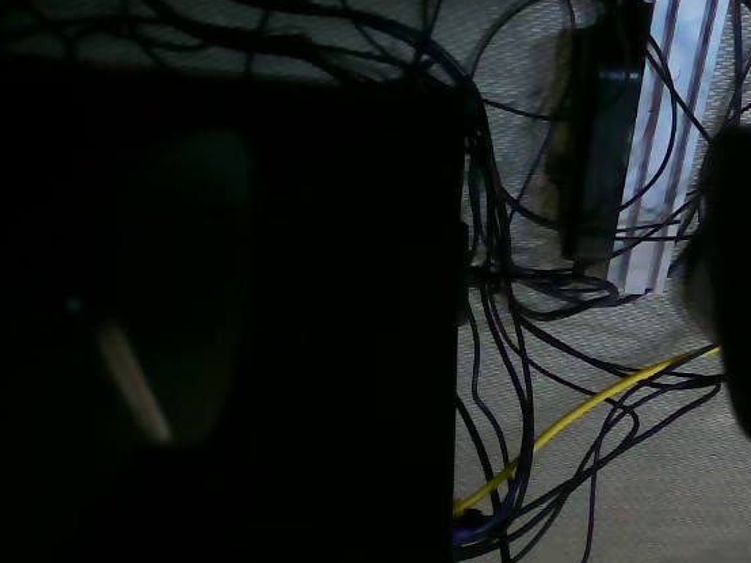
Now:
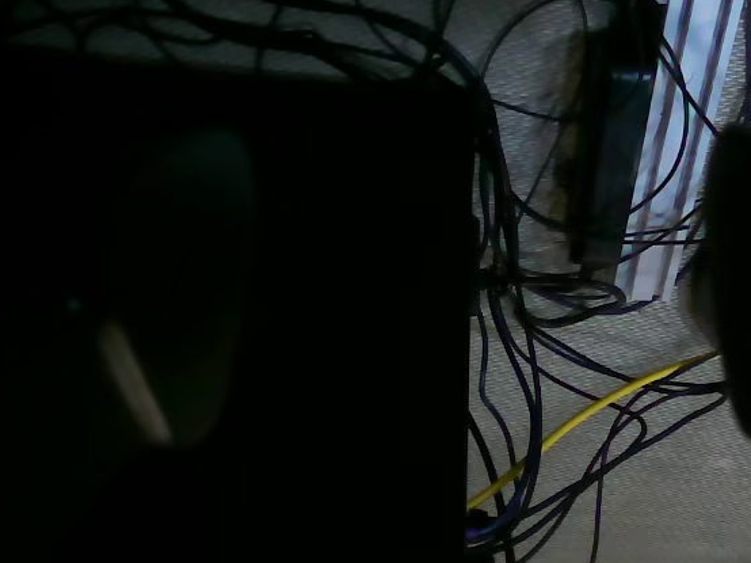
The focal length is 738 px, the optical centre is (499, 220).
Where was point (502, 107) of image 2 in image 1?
[491, 106]
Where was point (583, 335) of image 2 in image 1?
[578, 327]
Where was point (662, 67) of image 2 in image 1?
[649, 65]
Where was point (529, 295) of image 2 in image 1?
[522, 289]
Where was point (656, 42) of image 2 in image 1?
[643, 41]
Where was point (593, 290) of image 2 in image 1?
[585, 285]
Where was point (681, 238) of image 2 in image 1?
[671, 233]
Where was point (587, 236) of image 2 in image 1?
[579, 233]
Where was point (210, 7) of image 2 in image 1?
[198, 13]
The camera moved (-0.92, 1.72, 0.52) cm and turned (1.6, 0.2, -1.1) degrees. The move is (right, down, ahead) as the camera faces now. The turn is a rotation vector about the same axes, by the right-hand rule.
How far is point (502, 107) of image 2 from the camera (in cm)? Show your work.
Match in image 1: (491, 106)
Lens distortion: small
Corrected for the turn = (491, 106) rotated by (-1.6, -0.2, 1.1) degrees = (490, 127)
Disparity in y = 127 - 107 = 20 px
Pixels from centre = 127 - 220 = -93 px
Depth = (focal length · move down - pixels from centre · move ahead) / disparity = (738 · 1.72 - (-93) · 0.52) / 20 = (1269.36 - (-48.36)) / 20 = 1317.72 / 20 = 65.9 cm
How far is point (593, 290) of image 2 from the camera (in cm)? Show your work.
Match in image 1: (585, 285)
Lens distortion: small
Corrected for the turn = (585, 285) rotated by (-1.6, -0.2, 1.1) degrees = (581, 307)
Disparity in y = 307 - 290 = 17 px
Pixels from centre = 307 - 220 = 87 px
Depth = (focal length · move down - pixels from centre · move ahead) / disparity = (738 · 1.72 - 87 · 0.52) / 17 = (1269.36 - 45.24) / 17 = 1224.12 / 17 = 72.0 cm
